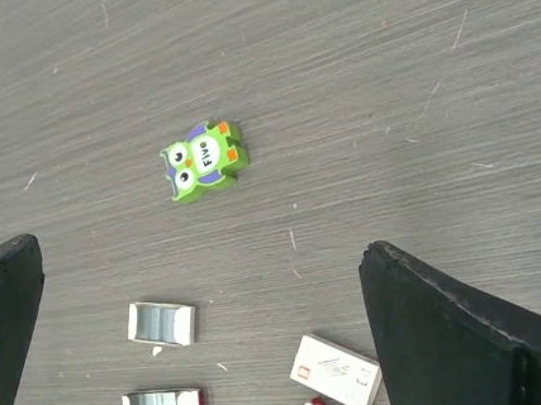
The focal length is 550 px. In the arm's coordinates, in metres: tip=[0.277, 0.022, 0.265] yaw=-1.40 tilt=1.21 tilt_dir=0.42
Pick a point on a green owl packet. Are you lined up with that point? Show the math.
Green owl packet: pixel (202, 158)
Going straight down, the gripper lands at: (415, 298)
Offset right in the image ≈ -0.151 m
Offset up in the image ≈ 0.114 m
Image right, in the arm's axes = (cos(yaw), sin(yaw)) = (cos(-1.40), sin(-1.40)) = (0.170, -0.985)
Image up, in the arm's axes = (-sin(yaw), cos(yaw)) = (0.985, 0.170)
Move = offset right × image right + offset up × image up = -0.151 × (0.170, -0.985) + 0.114 × (0.985, 0.170) = (0.087, 0.168) m
Target = tip + move = (0.277, 0.022) + (0.087, 0.168) = (0.364, 0.190) m
Distance to move = √(0.087² + 0.168²) = 0.189 m
Lined up (within 0.02 m)? 0.189 ≥ 0.02, so no
